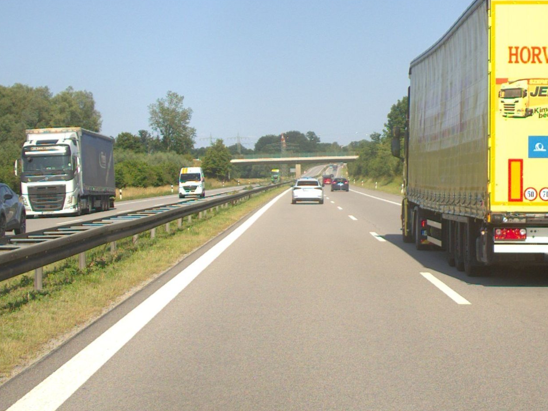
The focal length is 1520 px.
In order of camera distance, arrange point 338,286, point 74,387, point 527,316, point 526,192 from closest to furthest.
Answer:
point 74,387, point 527,316, point 526,192, point 338,286

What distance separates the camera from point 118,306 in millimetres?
17586

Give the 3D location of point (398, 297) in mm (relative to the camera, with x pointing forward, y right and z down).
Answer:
(19065, 1565, 1150)

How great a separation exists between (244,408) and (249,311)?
279 inches

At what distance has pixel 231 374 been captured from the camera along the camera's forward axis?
11.7 metres

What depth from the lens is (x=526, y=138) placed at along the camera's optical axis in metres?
18.8

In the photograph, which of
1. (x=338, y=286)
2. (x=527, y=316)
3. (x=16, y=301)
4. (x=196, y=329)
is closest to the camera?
(x=196, y=329)

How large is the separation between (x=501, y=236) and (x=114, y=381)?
10701 mm

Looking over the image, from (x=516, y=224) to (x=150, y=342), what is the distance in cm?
648

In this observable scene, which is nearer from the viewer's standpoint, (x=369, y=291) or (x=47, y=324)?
(x=47, y=324)

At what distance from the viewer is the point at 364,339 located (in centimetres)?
1413

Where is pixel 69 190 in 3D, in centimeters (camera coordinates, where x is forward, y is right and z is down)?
(6988, -940, -72)

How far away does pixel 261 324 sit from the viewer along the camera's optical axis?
15672 mm

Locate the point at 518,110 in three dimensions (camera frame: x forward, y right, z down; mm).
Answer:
(18826, 3052, -1172)

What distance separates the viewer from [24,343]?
1352 cm

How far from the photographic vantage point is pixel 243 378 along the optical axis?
11.4 metres

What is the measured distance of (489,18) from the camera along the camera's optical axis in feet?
70.7

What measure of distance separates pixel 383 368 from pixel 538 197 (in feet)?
23.7

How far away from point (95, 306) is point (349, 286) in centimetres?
499

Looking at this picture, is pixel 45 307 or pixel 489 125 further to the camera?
pixel 489 125

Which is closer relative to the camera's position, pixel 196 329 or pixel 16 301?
pixel 196 329

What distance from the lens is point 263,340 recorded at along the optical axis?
14.1m

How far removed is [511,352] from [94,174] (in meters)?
57.8
